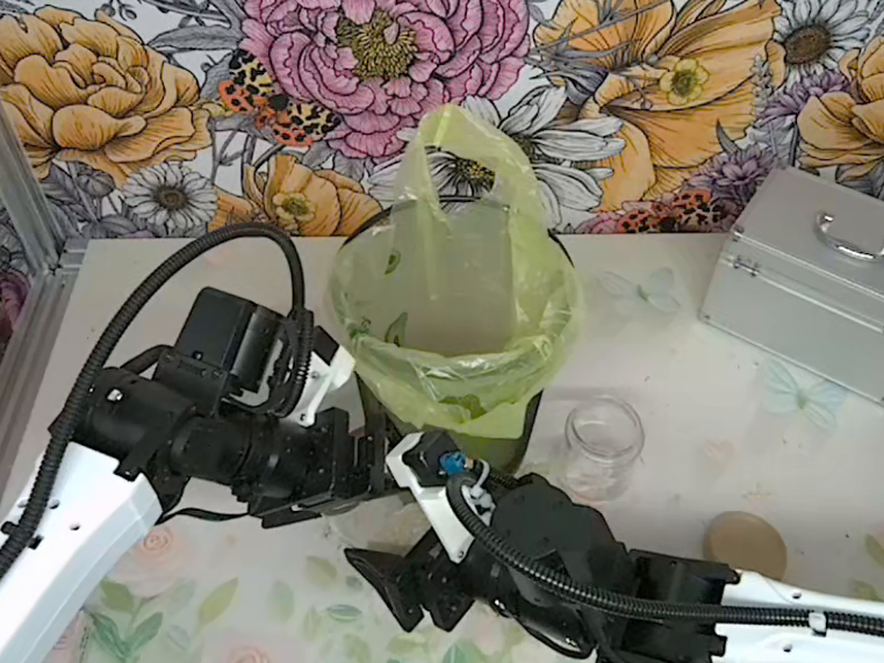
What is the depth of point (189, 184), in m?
1.20
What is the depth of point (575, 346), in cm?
79.9
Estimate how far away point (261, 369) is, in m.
0.61
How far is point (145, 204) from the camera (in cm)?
123.3
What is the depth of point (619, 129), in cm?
113.7
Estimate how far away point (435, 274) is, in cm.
96.1
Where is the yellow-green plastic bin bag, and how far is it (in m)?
(458, 301), 0.987 m
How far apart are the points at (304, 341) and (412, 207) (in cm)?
31.0
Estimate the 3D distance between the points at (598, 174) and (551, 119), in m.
0.12
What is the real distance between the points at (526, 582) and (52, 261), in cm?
96.2
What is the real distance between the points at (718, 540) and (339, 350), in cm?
48.8
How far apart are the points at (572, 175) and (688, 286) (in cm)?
21.8
